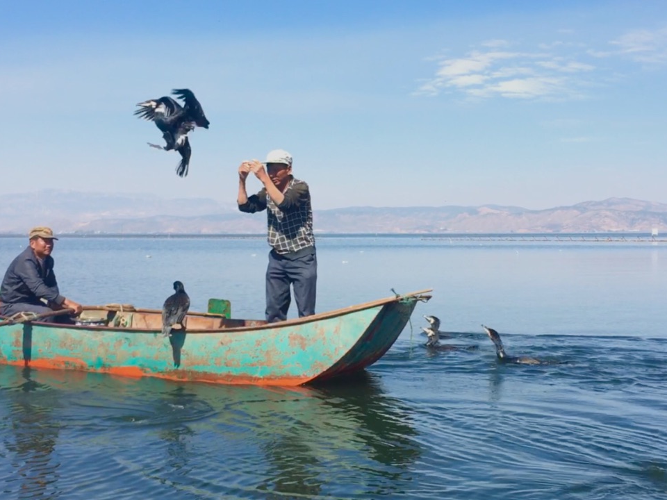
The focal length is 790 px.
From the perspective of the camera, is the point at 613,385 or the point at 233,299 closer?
the point at 613,385

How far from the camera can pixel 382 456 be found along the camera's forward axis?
22.5ft

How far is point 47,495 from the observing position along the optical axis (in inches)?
231

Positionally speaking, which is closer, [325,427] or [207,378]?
[325,427]

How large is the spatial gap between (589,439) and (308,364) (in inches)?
123

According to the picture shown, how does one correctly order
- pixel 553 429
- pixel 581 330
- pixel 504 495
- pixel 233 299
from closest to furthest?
pixel 504 495
pixel 553 429
pixel 581 330
pixel 233 299

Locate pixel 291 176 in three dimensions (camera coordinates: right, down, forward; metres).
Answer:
(-0.49, -0.85, 9.10)

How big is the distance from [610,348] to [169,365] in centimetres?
696

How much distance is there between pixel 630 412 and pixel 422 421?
217 cm

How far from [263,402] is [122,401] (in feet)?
5.22

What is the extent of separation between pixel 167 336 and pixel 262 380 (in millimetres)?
1319

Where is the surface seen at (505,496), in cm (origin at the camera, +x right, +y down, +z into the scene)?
(125, 180, 579)

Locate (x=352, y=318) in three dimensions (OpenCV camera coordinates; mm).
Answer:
(205, 738, 8519)

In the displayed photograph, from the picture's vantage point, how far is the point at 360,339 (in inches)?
339

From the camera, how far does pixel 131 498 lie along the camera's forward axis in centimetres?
586

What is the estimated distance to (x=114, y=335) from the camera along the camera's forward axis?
32.3 feet

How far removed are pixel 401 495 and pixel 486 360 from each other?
5.67 metres

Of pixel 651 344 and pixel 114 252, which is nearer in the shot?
pixel 651 344

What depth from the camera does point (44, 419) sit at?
8088 millimetres

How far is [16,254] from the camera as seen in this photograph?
60960 mm

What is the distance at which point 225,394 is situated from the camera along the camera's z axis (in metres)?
9.03

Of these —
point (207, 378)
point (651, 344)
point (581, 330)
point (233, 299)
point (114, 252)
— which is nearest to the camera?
point (207, 378)

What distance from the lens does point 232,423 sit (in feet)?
25.8
